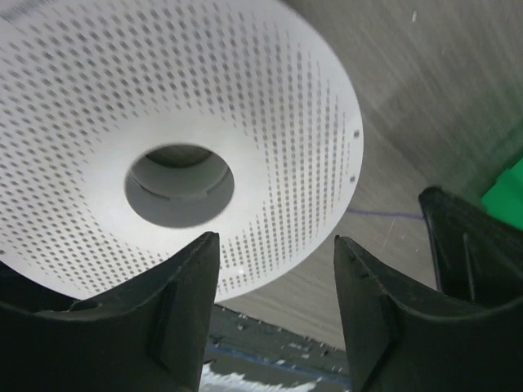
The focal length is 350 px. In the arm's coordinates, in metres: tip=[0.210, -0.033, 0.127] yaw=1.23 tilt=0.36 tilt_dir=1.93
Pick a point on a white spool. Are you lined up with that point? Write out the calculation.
White spool: pixel (85, 82)
Spot straight below the gripper: (250, 178)
Error right in the image ≈ -0.064 m
Error up in the image ≈ 0.057 m
Image right, in the arm's axes = (cos(yaw), sin(yaw)) = (cos(1.23), sin(1.23)) = (0.334, 0.942)
Image up, in the arm's axes = (-sin(yaw), cos(yaw)) = (-0.942, 0.334)
Move = error right × image right + error up × image up = -0.064 × (0.334, 0.942) + 0.057 × (-0.942, 0.334) = (-0.075, -0.041) m
Target = tip + move = (0.210, -0.033) + (-0.075, -0.041) = (0.135, -0.074) m
Distance to move = √((-0.075)² + (-0.041)²) = 0.085 m
Lined up (within 0.02 m)? 0.085 ≥ 0.02, so no
